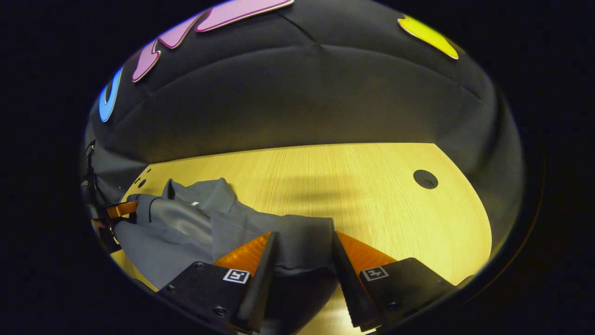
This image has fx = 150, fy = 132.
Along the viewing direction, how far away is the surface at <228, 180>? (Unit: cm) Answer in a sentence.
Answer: I'd estimate 27.4 cm.
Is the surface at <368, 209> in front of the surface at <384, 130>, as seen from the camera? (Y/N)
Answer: Y
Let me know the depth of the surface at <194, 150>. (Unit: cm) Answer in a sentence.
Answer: The surface at <194, 150> sits about 33.2 cm away.
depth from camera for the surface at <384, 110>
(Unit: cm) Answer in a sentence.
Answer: The camera is 22.3 cm from the surface at <384, 110>.
